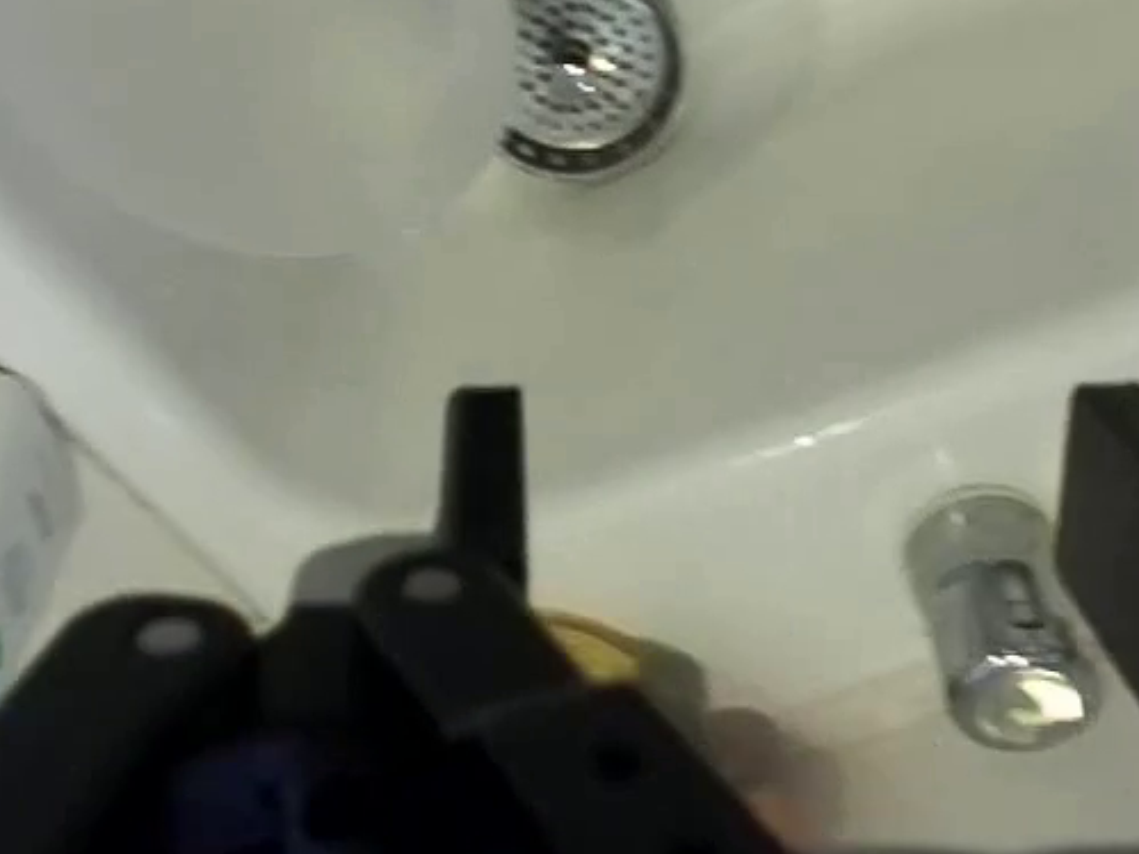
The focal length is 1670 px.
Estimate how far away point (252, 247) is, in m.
0.451
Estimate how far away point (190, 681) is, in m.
0.111
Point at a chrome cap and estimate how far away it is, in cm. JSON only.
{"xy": [1010, 622], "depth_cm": 45.7}
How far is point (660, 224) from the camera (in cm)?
63.1
